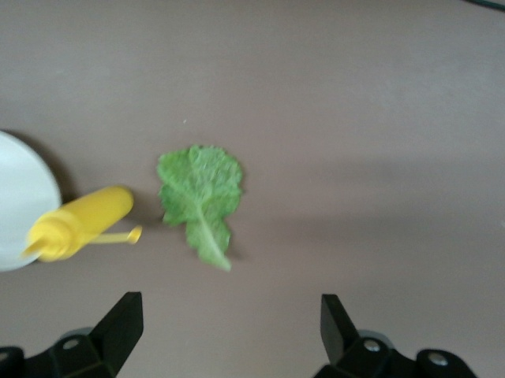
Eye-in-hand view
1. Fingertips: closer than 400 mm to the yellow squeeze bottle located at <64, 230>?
Yes
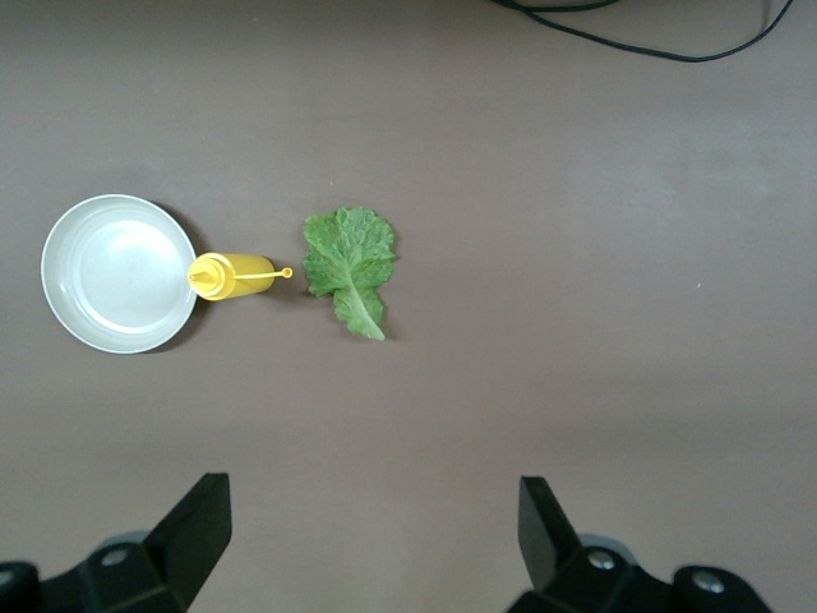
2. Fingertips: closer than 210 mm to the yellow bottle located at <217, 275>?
No
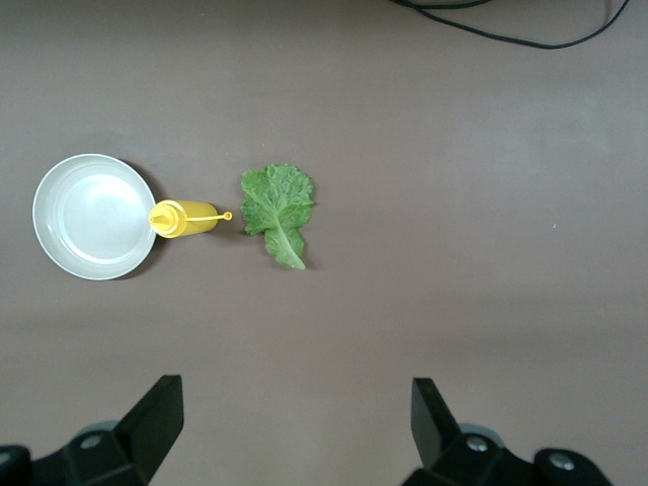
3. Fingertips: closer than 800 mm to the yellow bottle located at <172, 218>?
Yes
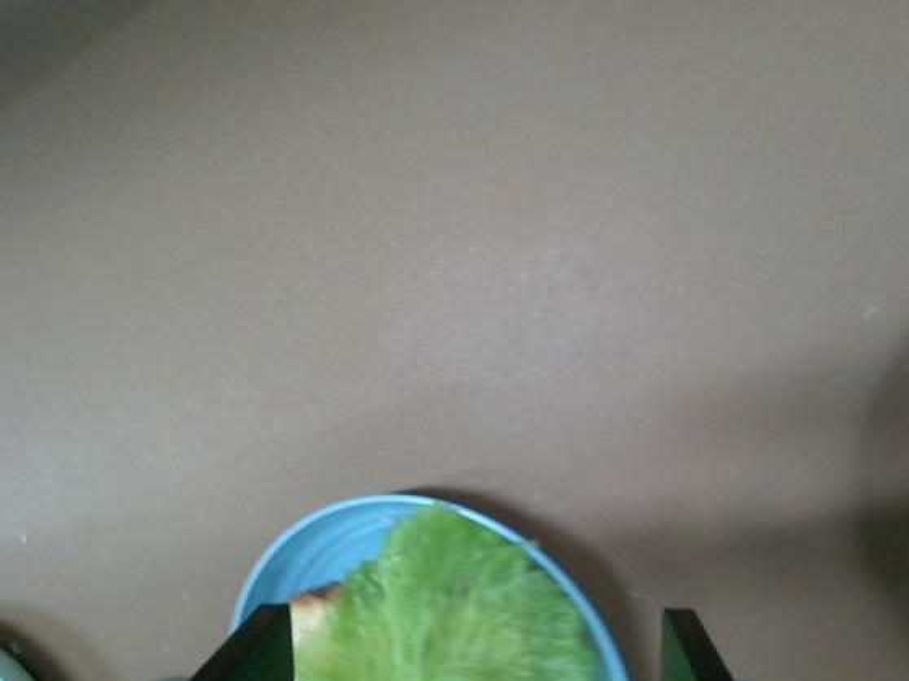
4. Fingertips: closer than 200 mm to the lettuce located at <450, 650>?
Yes
